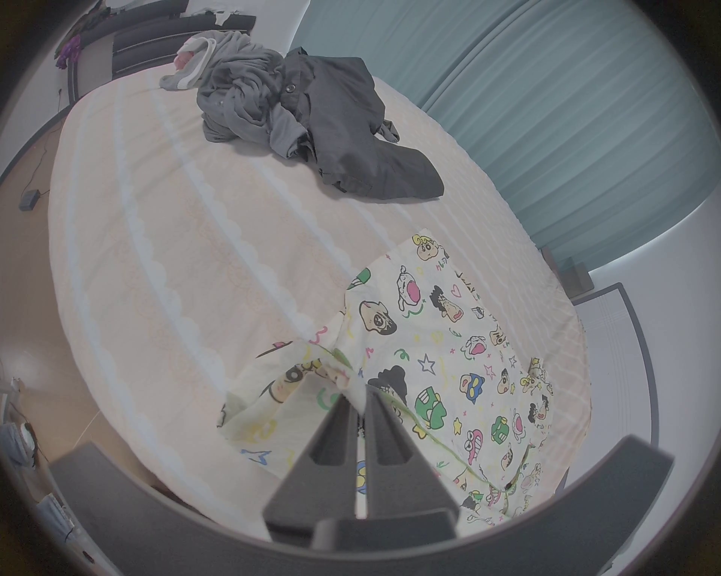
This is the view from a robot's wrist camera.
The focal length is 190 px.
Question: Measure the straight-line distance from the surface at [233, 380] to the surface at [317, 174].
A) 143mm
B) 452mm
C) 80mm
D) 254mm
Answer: D)

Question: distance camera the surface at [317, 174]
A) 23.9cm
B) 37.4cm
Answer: A)

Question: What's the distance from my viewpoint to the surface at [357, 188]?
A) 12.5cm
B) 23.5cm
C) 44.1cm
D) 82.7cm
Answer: B)

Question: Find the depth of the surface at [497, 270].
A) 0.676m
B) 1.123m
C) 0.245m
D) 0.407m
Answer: D)

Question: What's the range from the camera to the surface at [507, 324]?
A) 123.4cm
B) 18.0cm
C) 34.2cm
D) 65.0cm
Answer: C)

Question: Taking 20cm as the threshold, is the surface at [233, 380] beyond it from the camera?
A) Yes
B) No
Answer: B)

